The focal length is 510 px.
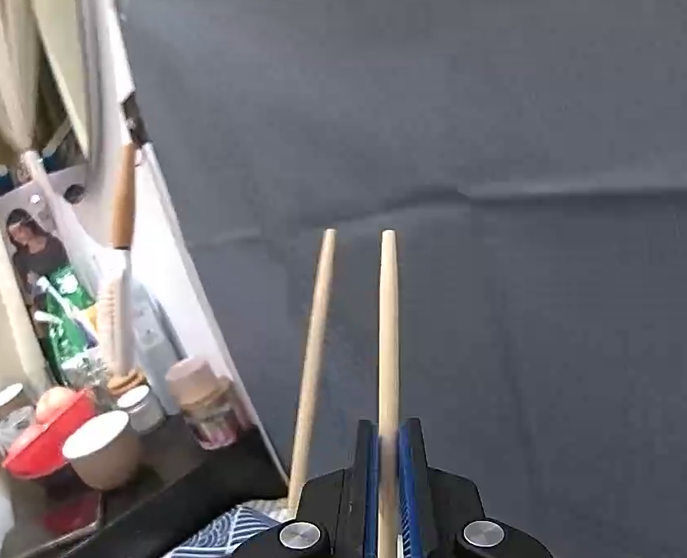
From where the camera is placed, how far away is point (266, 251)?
0.399m

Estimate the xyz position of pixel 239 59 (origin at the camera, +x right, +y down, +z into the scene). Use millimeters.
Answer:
(-75, -155, 328)

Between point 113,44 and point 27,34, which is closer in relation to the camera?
point 113,44

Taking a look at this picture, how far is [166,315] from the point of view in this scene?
692mm

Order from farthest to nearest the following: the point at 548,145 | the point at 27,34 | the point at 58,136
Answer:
the point at 58,136 → the point at 27,34 → the point at 548,145

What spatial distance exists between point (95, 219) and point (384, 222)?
64.0cm

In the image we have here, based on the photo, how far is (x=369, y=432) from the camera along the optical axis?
114mm

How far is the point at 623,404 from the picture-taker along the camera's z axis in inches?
8.26

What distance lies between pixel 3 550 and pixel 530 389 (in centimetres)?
63.8

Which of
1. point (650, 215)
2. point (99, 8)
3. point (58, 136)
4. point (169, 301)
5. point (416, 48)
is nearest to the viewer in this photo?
point (650, 215)

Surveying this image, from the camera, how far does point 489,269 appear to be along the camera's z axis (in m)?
0.242

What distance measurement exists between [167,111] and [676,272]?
0.436m

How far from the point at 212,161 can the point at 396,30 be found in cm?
23.2

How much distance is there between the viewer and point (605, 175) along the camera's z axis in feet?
0.587

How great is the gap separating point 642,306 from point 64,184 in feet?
3.856

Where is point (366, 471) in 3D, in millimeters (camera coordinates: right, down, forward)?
(4, 39, 99)

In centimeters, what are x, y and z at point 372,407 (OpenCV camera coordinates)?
(2.1, 9.7, 37.4)

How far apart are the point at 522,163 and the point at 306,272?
0.646 feet

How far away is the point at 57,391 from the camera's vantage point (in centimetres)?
64.7

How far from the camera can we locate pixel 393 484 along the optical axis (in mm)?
113

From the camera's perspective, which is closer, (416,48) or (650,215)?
(650,215)

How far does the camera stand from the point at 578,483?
249mm

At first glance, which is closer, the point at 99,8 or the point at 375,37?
the point at 375,37
